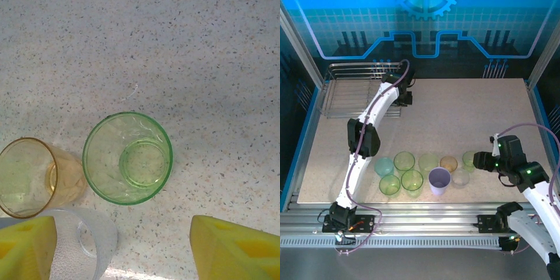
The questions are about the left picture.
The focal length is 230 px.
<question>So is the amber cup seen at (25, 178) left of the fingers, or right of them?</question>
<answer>left</answer>
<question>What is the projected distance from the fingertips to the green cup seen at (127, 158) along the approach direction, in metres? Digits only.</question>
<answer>0.154</answer>
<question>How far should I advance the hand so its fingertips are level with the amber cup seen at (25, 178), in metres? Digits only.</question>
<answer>0.140</answer>
